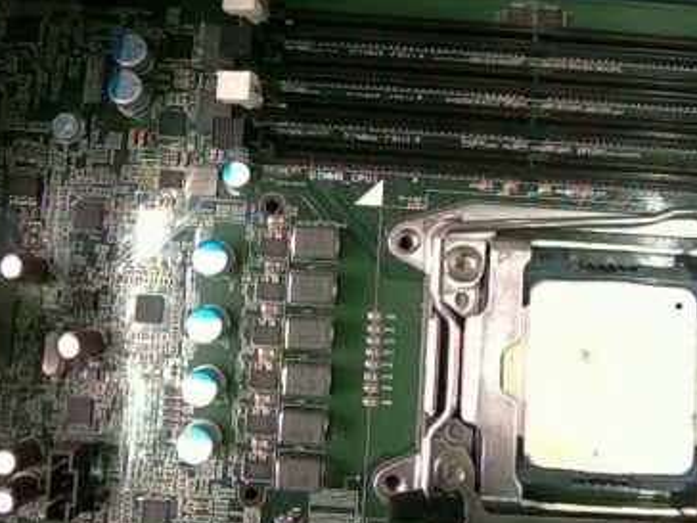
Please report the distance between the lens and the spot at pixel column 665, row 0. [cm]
I'd estimate 18.3 centimetres.
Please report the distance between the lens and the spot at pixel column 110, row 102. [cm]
I'd estimate 17.9 centimetres.
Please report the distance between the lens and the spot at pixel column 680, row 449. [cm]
I'd estimate 17.0 centimetres.
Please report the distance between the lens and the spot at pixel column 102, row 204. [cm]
I'd estimate 17.7 centimetres.
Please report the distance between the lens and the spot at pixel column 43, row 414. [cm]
I'd estimate 17.4 centimetres.
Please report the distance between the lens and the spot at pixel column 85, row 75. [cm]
I'd estimate 17.9 centimetres.
